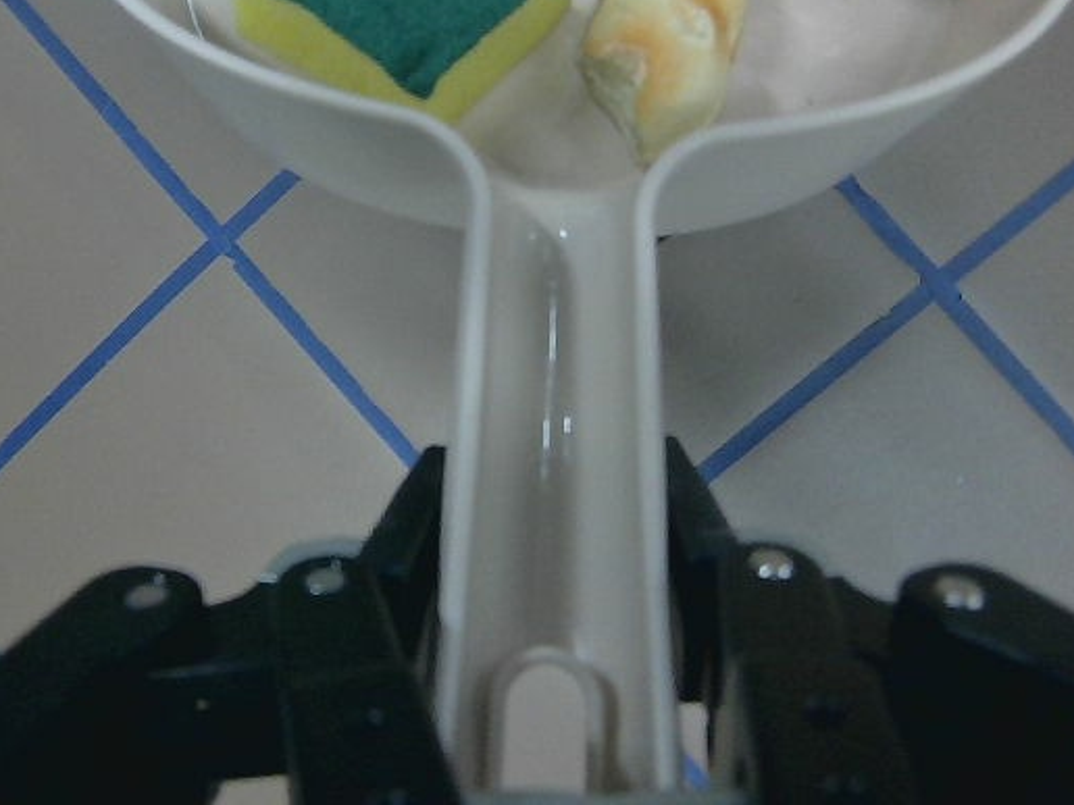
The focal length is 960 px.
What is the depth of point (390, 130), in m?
0.160
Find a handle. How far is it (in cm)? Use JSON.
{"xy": [554, 577], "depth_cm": 14.5}
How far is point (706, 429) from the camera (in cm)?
43.3
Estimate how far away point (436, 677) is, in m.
0.124
